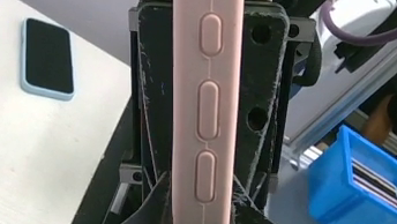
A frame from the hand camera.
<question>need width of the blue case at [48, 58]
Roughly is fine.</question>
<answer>about 75 mm</answer>
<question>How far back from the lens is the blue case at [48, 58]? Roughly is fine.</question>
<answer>about 670 mm</answer>
